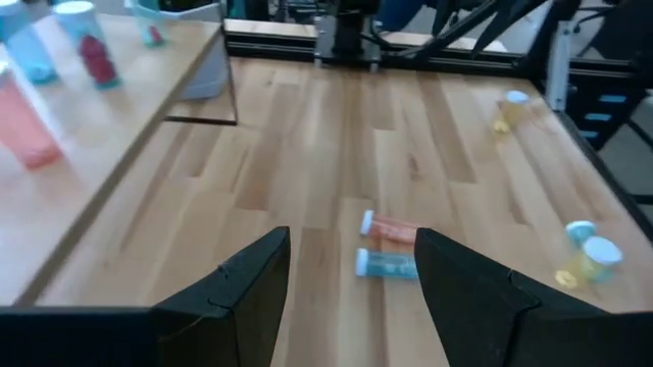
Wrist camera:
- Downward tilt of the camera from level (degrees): 46°
